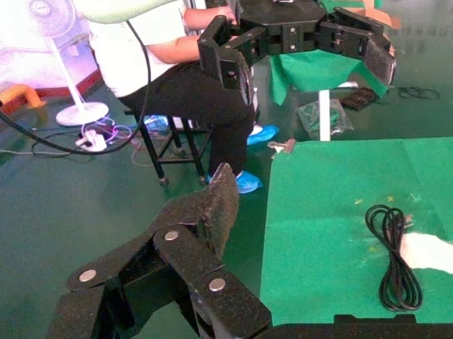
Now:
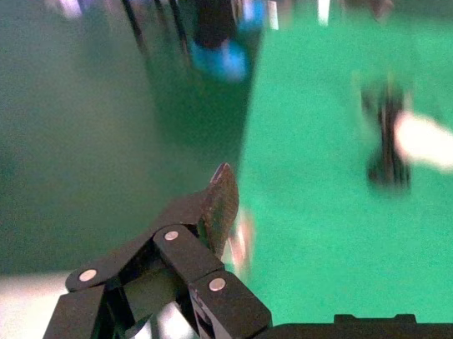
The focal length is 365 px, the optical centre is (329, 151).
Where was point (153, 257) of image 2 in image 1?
on the gripper
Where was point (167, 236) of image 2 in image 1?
on the gripper
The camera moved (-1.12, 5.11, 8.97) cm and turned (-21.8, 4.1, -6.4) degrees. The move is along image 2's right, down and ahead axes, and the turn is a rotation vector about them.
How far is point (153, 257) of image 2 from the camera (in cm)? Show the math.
Same point in image 1: it moves with the camera, so can't triangulate
Estimated depth: about 10.0 cm
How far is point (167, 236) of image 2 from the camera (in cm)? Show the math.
Same point in image 1: it moves with the camera, so can't triangulate
Estimated depth: about 9.8 cm
